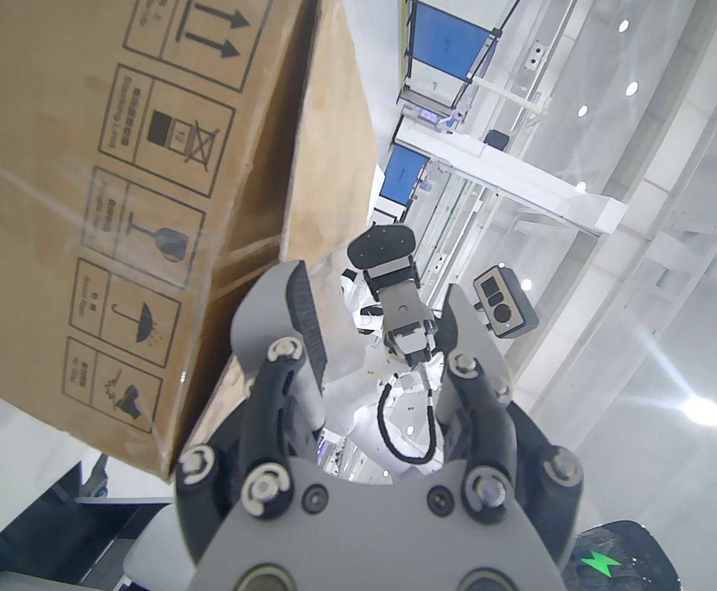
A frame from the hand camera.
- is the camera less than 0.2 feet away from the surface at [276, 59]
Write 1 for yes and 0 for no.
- 0
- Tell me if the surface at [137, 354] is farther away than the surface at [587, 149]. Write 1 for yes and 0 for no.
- 0
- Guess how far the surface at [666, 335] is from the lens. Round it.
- 11 feet, roughly.
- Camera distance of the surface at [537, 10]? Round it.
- I'd say 14 feet.
